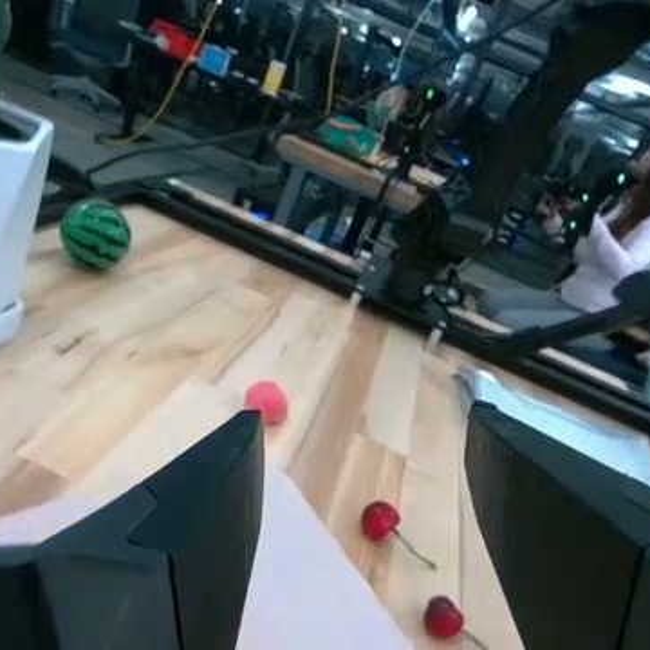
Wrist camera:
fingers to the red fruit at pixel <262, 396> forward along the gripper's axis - 0.287 m.
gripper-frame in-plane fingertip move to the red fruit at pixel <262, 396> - 0.044 m left, 0.135 m down.
